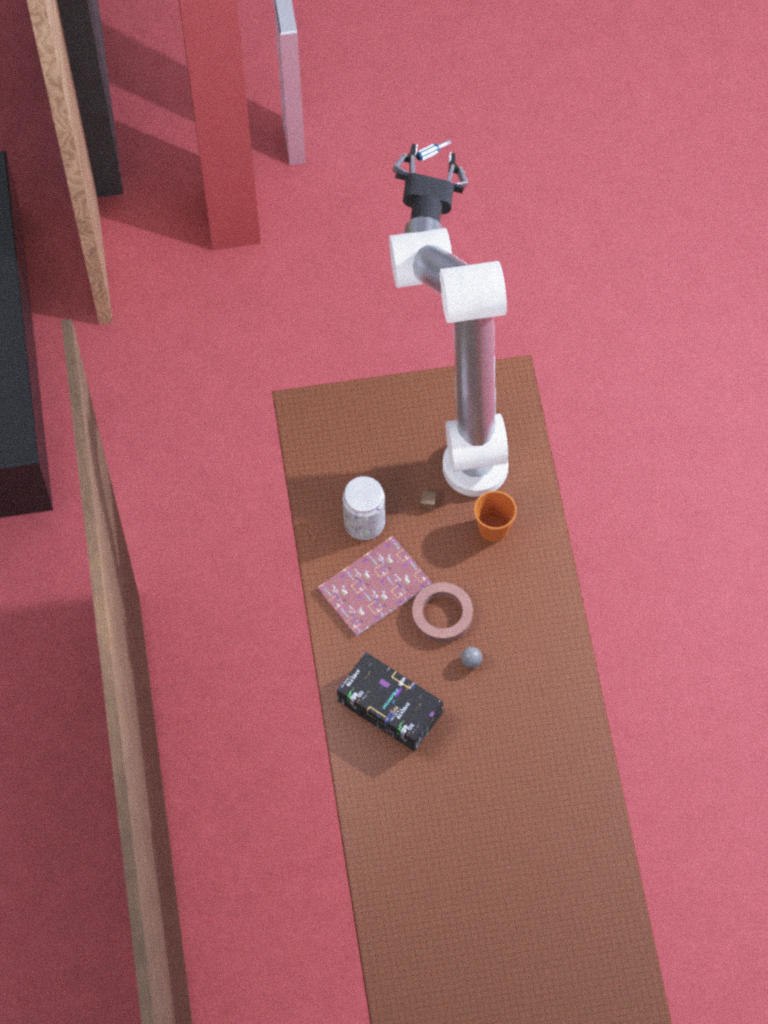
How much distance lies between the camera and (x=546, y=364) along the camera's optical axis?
5.88m

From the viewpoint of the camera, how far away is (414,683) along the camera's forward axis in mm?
4482

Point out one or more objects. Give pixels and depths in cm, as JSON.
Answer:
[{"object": "book", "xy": [374, 586], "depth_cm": 462.1}]

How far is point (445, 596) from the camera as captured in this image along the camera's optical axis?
462.0cm

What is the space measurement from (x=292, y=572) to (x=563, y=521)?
111.8 centimetres

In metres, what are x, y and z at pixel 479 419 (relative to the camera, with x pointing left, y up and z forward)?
(-0.178, 0.172, 4.538)

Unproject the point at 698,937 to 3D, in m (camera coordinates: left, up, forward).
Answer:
(-0.679, -0.919, 5.267)

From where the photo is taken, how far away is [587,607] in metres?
5.61

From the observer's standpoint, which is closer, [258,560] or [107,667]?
[107,667]

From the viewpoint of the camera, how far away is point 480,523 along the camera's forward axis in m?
4.60

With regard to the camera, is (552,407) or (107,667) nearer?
(107,667)

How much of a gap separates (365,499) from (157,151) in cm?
190.0

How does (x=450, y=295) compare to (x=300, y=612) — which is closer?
(x=450, y=295)

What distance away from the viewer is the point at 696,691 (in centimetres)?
551.4

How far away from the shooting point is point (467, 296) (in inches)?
168.66

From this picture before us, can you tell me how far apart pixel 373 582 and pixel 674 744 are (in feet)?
3.73

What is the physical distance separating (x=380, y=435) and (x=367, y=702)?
586 millimetres

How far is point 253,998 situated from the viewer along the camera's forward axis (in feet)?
17.11
